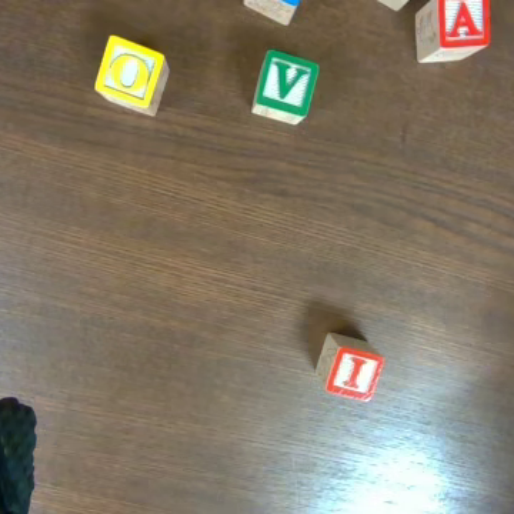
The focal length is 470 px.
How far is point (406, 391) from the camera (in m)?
0.321
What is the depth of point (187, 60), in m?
0.279
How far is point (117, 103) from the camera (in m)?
0.278
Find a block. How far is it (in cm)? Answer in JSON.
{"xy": [134, 72], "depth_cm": 24.8}
